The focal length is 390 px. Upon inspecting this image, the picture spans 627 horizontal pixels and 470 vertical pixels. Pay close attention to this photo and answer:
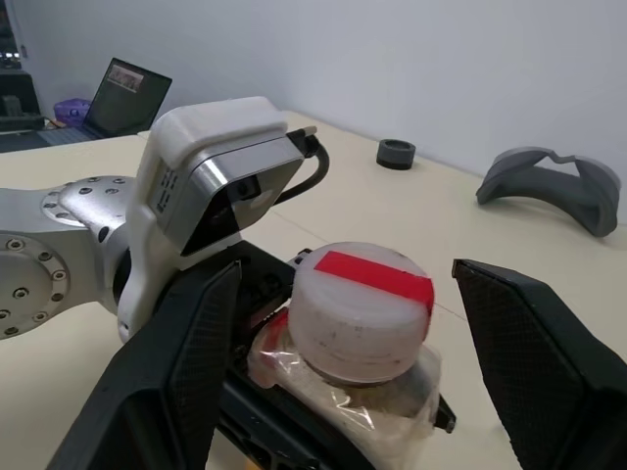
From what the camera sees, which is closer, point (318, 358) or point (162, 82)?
point (318, 358)

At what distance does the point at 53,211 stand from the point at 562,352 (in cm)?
20.2

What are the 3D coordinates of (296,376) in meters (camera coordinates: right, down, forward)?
(-0.003, 0.039, 0.106)

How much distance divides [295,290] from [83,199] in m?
0.137

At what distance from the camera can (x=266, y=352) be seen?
0.116 meters

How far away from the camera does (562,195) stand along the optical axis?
0.520 m

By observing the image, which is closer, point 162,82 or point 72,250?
point 72,250

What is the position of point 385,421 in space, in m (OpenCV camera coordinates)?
(0.019, 0.048, 0.097)

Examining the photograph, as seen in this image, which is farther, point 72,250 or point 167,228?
point 72,250

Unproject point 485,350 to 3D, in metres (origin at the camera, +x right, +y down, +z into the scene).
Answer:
(0.040, 0.026, 0.086)

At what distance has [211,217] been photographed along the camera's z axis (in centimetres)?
11.6

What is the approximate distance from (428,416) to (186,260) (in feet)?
0.314

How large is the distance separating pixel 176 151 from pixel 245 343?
68 millimetres

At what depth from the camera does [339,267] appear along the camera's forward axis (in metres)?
0.101

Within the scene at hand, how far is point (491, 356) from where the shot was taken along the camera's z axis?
8.4 centimetres

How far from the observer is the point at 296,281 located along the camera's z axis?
100mm

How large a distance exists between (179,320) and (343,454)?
59 mm

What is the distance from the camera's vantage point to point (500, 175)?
531mm

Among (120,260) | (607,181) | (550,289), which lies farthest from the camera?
(607,181)

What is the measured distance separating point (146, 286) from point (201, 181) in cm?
5.5

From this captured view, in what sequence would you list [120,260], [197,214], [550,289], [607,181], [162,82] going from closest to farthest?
[550,289], [197,214], [120,260], [607,181], [162,82]

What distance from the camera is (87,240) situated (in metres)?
0.176

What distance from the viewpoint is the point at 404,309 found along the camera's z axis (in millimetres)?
91
